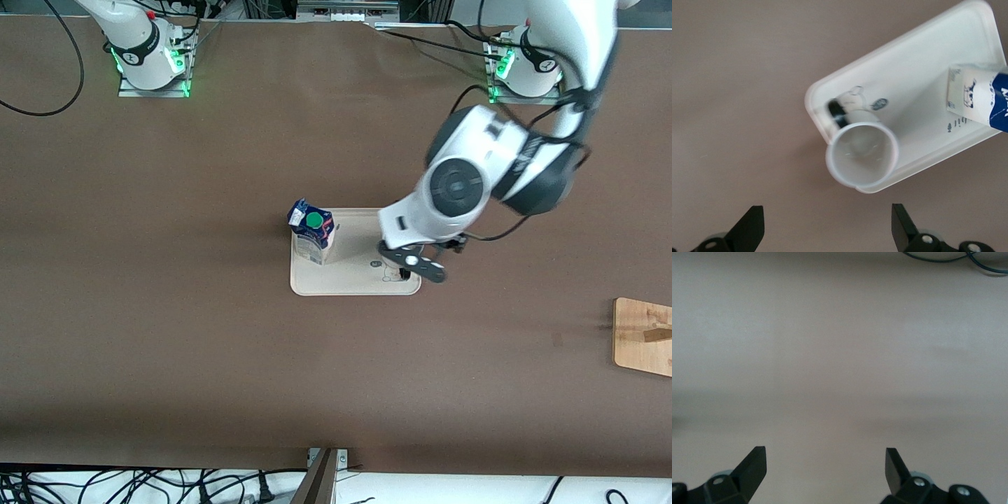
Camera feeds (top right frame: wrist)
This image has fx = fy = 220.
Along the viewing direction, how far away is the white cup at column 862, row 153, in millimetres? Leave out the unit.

375

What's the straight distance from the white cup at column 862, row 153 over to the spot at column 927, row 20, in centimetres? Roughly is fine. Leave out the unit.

23

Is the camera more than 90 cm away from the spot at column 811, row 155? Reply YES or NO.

NO

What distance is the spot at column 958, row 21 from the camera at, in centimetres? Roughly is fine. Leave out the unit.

32

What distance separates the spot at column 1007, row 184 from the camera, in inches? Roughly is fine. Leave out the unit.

16

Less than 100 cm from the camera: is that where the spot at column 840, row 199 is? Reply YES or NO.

YES

